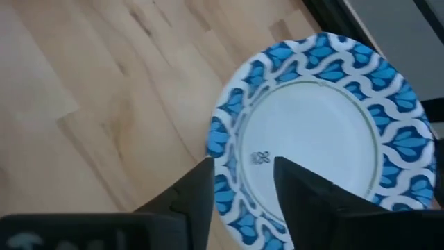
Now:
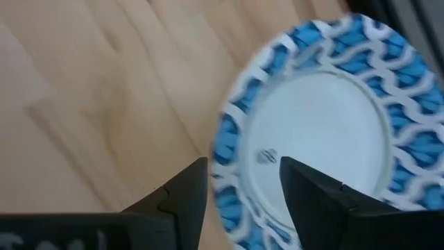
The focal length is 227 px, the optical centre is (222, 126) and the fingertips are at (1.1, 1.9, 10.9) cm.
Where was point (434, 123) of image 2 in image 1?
[412, 119]
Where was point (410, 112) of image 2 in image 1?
[389, 111]
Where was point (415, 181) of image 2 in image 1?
[403, 175]
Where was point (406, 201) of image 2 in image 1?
[397, 194]
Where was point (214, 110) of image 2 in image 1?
[207, 120]
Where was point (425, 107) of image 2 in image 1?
[402, 106]
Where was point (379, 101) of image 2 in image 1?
[361, 103]
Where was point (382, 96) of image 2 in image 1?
[363, 99]
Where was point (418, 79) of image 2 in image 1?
[390, 81]
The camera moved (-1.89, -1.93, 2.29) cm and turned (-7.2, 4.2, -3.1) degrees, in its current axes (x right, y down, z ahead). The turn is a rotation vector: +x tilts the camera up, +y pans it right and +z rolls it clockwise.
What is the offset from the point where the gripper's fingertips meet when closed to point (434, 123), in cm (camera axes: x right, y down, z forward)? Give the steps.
In image 1: (412, 119)
Lens distortion: small
With the camera's turn undone = (412, 119) rotated by (7.2, -4.2, 3.1) degrees = (388, 101)
Disparity in x = 388 - 434 = -46 px
Pixels from centre = 388 - 222 = 166 px
Depth = (focal length · move right - pixels from centre · move ahead) / disparity = (227 · (-1.89) - 166 · 2.29) / (-46) = (-429.03 - 380.14) / (-46) = -809.17 / (-46) = 17.6 cm
Right of the camera ≈ 16.7 cm
Down from the camera ≈ -0.2 cm
From the fingertips = (right, down, depth) - fingertips = (16.7, -0.2, 17.6) - (1.1, 1.9, 10.9) = (15.6, -2.1, 6.7) cm
Between the fingers? no
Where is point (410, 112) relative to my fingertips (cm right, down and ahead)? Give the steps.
In image 1: (389, 111)
Lens distortion: small
With the camera's turn undone = (389, 111) rotated by (7.2, -4.2, 3.1) degrees = (368, 92)
Disparity in x = 368 - 410 = -42 px
Pixels from centre = 368 - 222 = 146 px
Depth = (focal length · move right - pixels from centre · move ahead) / disparity = (227 · (-1.89) - 146 · 2.29) / (-42) = (-429.03 - 334.34) / (-42) = -763.37 / (-42) = 18.2 cm
Right of the camera ≈ 15.3 cm
Down from the camera ≈ -1.2 cm
From the fingertips = (right, down, depth) - fingertips = (15.3, -1.2, 18.2) - (1.1, 1.9, 10.9) = (14.2, -3.1, 7.3) cm
Between the fingers? no
